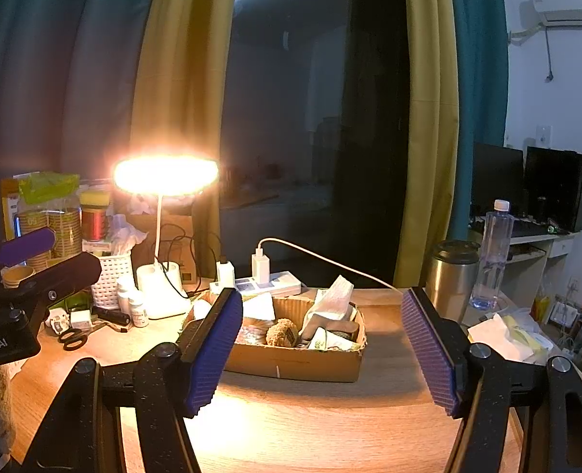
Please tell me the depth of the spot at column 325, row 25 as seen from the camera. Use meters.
~0.938 m
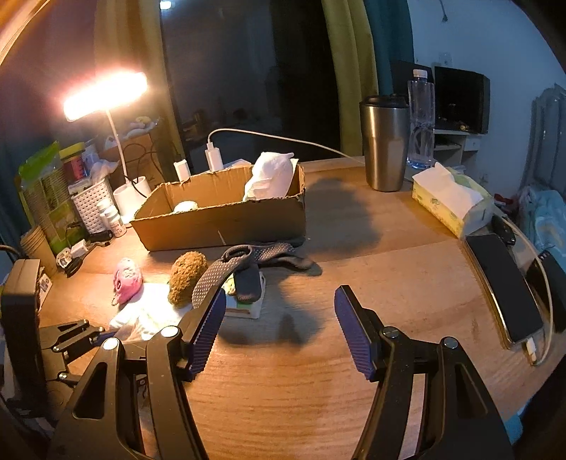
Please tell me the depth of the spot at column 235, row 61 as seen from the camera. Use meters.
~0.637 m
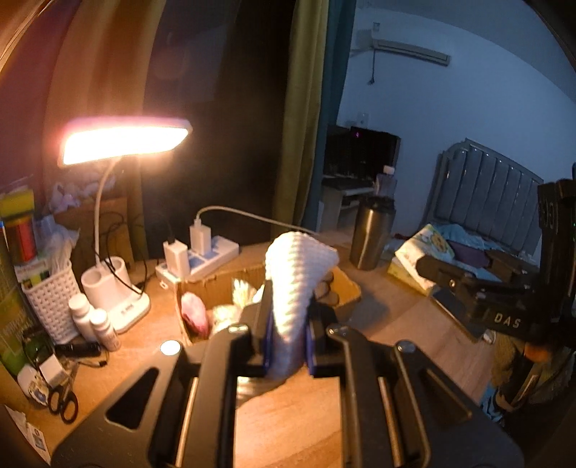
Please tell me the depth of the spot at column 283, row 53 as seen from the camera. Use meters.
~0.783 m
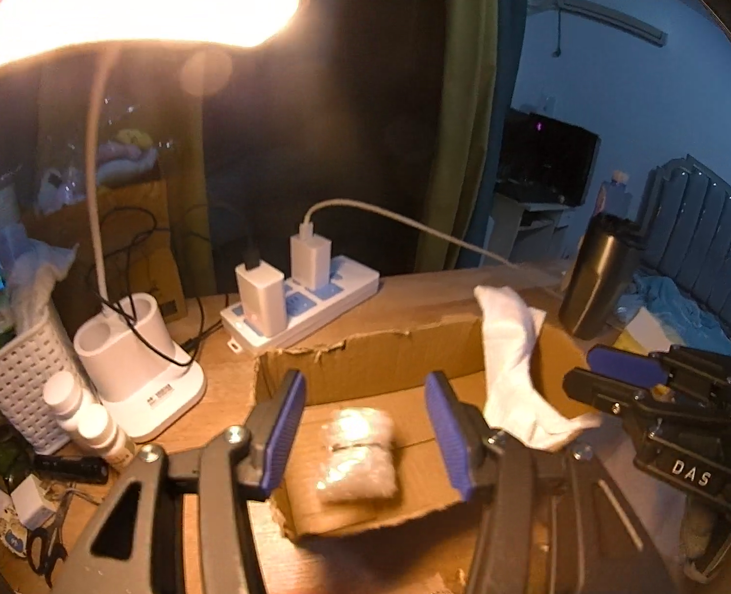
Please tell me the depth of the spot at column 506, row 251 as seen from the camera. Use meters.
~1.109 m
